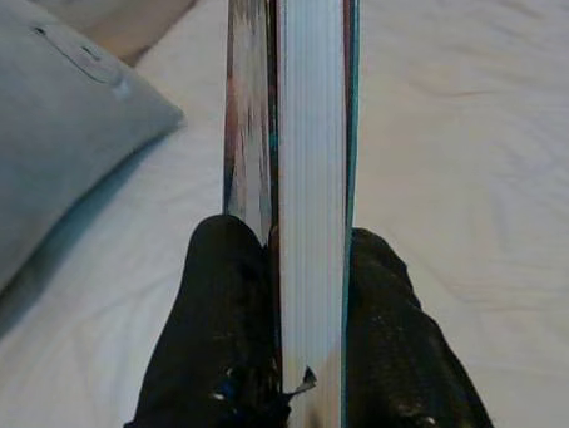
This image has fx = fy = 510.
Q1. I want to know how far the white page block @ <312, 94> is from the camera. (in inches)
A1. I'd say 2.6 inches.

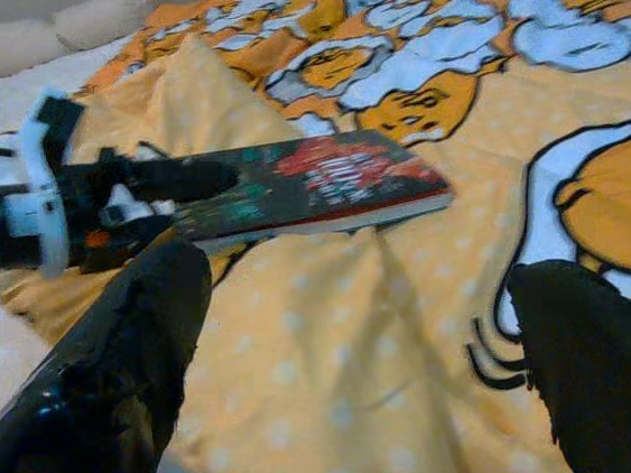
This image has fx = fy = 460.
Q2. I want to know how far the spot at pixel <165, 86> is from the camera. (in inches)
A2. I'd say 17.9 inches.

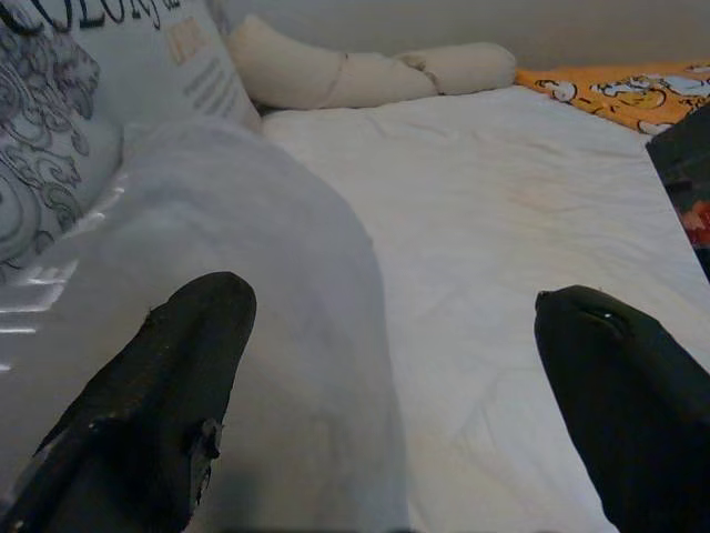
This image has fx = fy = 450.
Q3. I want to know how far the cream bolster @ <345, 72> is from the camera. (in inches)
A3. I'd say 41.9 inches.

